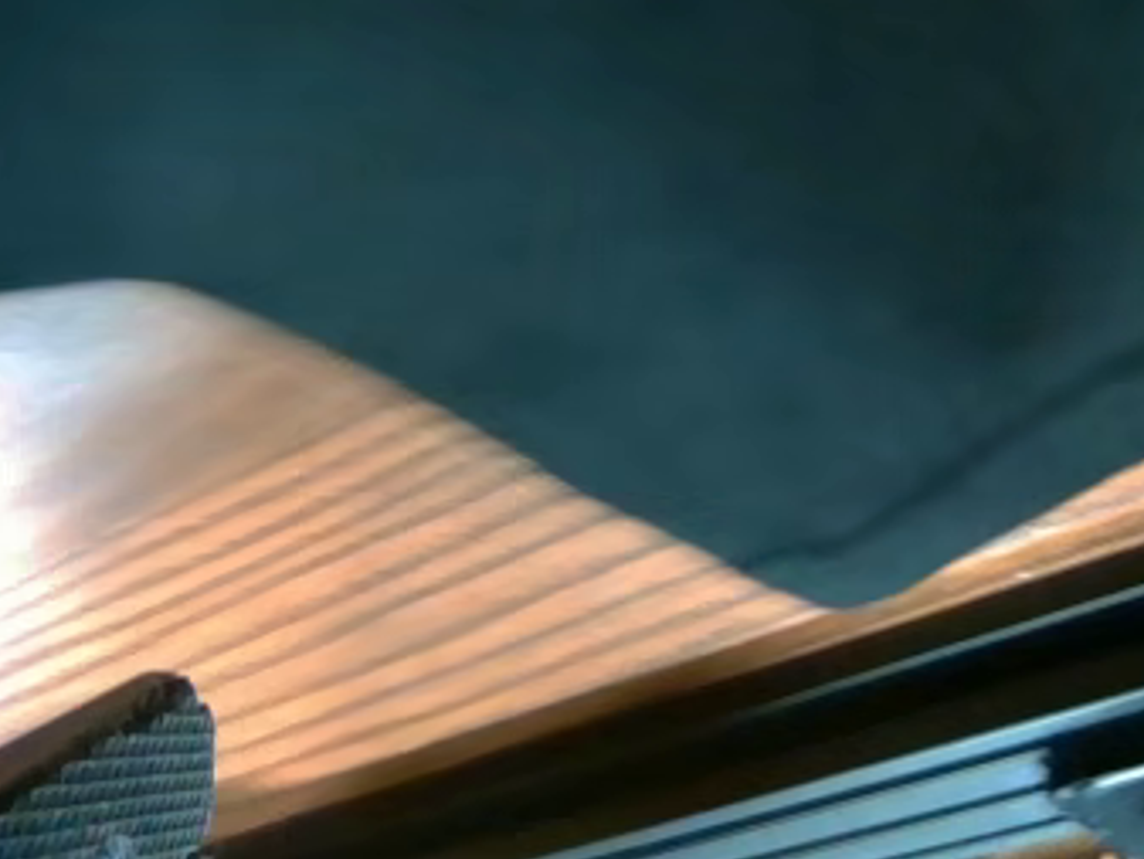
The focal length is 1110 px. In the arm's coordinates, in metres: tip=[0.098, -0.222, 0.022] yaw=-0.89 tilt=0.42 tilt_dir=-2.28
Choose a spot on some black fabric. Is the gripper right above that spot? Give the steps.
Black fabric: at (857, 110)
Going straight down, the gripper lands at: (705, 430)
Error right in the picture ≈ 0.013 m
Error up in the picture ≈ 0.041 m
Picture right, in the arm's axes = (cos(yaw), sin(yaw)) = (cos(-0.89), sin(-0.89)) = (0.629, -0.777)
Picture up, in the arm's axes = (-sin(yaw), cos(yaw)) = (0.777, 0.629)
Move = error right * picture right + error up * picture up = 0.013 * (0.629, -0.777) + 0.041 * (0.777, 0.629) = (0.040, 0.016) m
Goal = tip + move = (0.098, -0.222) + (0.040, 0.016) = (0.138, -0.206) m
Length of the move = sqrt(0.040^2 + 0.016^2) = 0.043 m
Lined up (within 0.02 m)? 0.043 >= 0.02, so no
